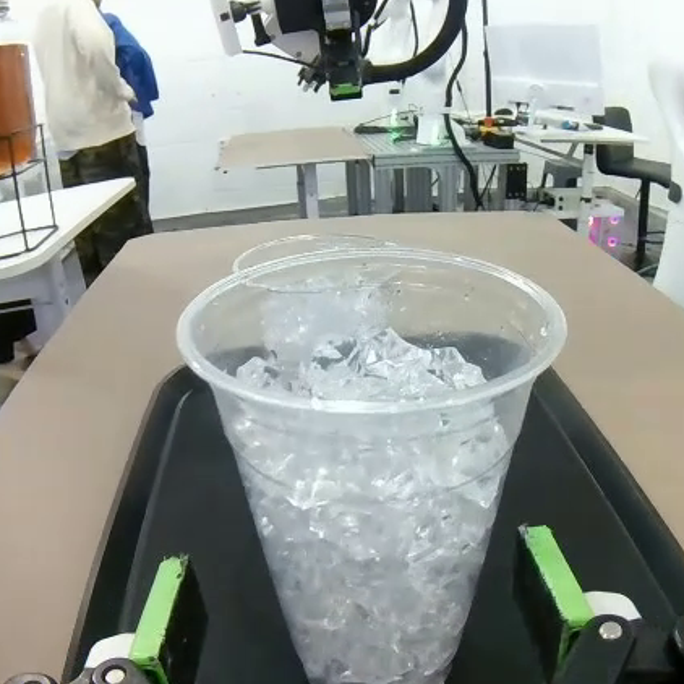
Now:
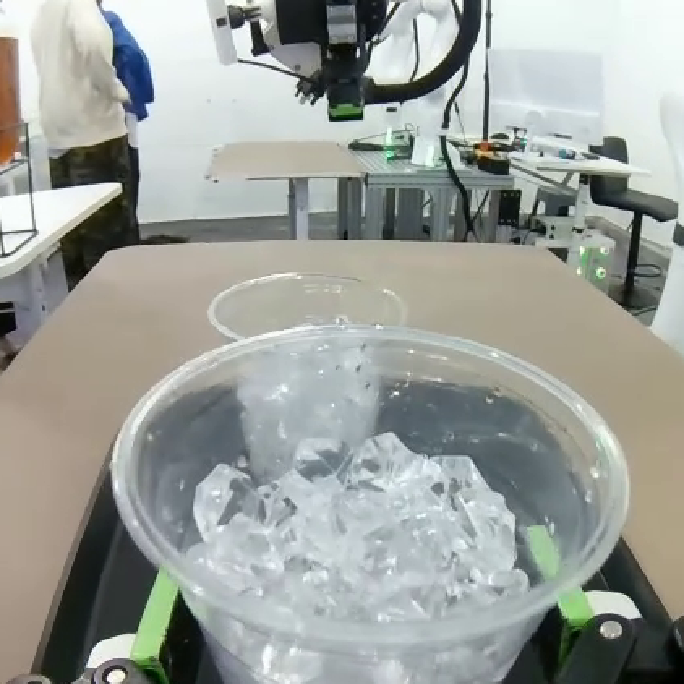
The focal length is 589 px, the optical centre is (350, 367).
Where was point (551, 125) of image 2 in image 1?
[553, 98]
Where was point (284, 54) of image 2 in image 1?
[285, 42]
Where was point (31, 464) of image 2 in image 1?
[73, 427]
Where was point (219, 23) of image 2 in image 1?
[223, 18]
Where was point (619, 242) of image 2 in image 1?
[629, 210]
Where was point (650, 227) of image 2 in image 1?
[658, 194]
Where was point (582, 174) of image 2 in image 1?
[587, 144]
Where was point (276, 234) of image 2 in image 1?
[288, 218]
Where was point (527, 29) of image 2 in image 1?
[525, 6]
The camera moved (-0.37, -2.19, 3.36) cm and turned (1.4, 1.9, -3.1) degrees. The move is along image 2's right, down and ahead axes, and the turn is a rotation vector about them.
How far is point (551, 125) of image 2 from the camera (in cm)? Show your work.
In image 1: (553, 98)
Lens distortion: too large to triangulate
Depth by eye ~ 208.6 cm
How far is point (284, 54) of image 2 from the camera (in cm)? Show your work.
In image 1: (285, 42)
Lens distortion: too large to triangulate
Depth by eye ~ 47.0 cm
